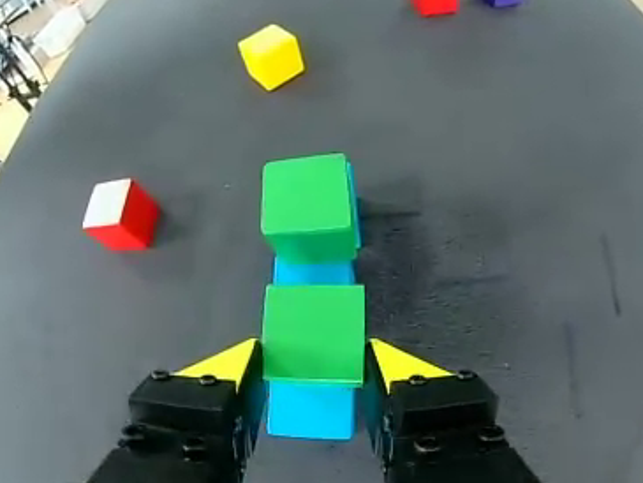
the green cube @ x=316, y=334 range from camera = 10 cm
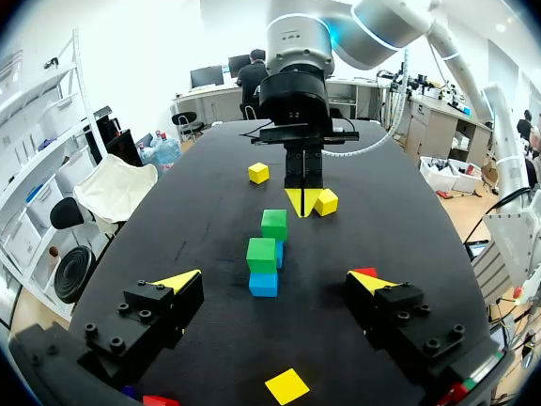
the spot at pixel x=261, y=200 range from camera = 37 cm
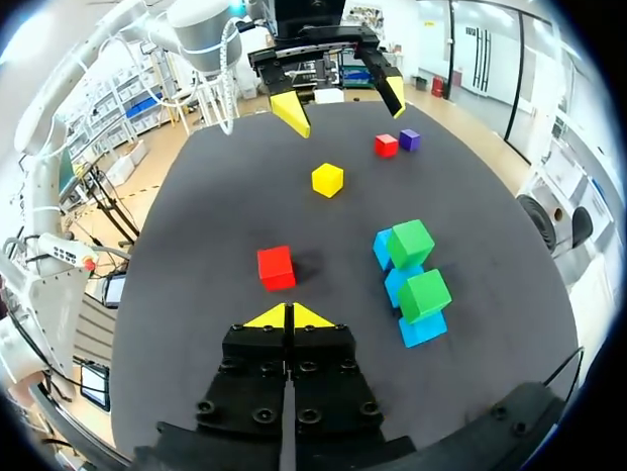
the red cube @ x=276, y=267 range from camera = 19 cm
